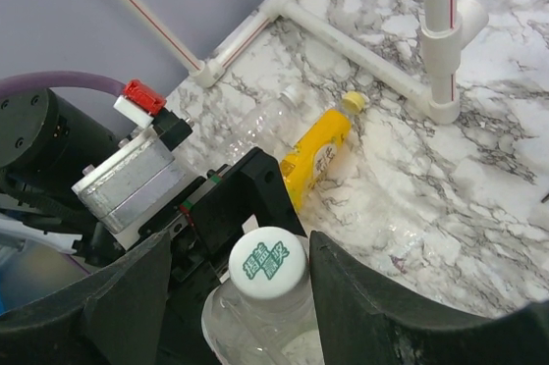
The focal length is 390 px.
[request] Cutting away the image from the top down, is the yellow bottle seen at <303, 165> gone before the white cap seen at <268, 273>?
[reply] Yes.
[request] For someone facing the camera, would it be right to tell them the white cap seen at <268, 273> is on their left compared to the yellow cap seen at <354, 103>?
[reply] No.
[request] Shove the white cap seen at <268, 273> toward the yellow cap seen at <354, 103>: does it go left or right in this picture?
[reply] Right.
[request] Suppose the yellow cap seen at <354, 103> and the white cap seen at <268, 273> were shifted, keeping their distances from the camera, so it looked straight through both. Which would be at the back, the yellow cap seen at <354, 103> or the white cap seen at <268, 273>?
[reply] The yellow cap.
